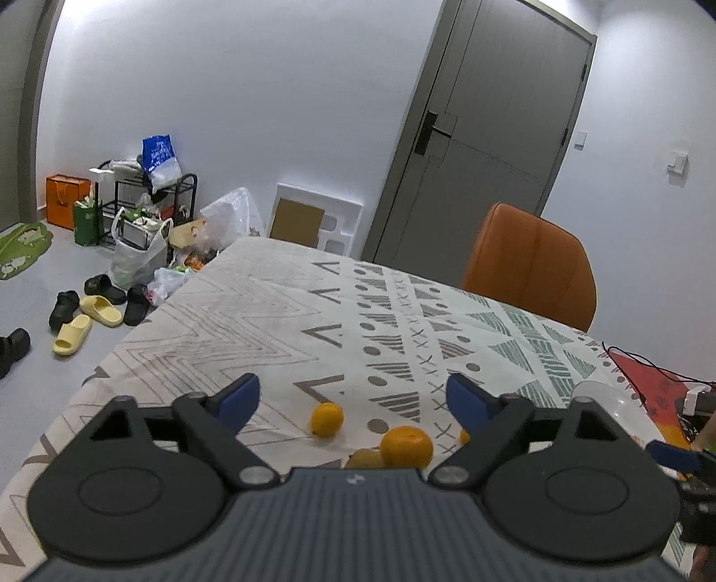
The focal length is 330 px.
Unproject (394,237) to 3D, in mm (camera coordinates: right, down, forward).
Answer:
(207, -326, 1738)

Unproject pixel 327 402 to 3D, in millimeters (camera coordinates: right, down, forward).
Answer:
(-22, 84, 261)

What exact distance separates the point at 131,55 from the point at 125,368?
208.8 cm

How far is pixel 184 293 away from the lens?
1.091 ft

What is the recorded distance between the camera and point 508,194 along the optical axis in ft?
5.226

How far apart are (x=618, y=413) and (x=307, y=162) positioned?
5.312 ft

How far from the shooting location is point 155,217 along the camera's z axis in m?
1.406

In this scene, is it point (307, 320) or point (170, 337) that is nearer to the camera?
point (170, 337)

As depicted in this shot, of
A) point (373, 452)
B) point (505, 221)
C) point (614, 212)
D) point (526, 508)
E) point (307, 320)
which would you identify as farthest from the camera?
point (614, 212)

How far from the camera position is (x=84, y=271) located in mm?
1342

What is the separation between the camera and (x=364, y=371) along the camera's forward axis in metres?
0.305

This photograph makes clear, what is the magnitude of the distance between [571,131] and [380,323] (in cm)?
178.6

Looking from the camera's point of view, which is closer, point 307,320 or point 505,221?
point 307,320

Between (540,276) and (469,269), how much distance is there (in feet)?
0.885

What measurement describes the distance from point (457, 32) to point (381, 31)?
383 millimetres

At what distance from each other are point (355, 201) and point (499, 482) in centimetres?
169.4

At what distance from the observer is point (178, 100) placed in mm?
1380

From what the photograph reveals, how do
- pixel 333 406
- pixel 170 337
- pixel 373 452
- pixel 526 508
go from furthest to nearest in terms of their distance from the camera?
pixel 170 337 > pixel 333 406 > pixel 373 452 > pixel 526 508

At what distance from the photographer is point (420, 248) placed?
175.9cm

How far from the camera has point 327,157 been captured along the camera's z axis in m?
1.558

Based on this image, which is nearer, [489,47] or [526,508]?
[526,508]

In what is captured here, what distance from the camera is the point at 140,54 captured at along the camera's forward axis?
3.950 feet

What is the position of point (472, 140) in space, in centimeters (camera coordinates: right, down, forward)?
(59.4, -80.1, 147.7)
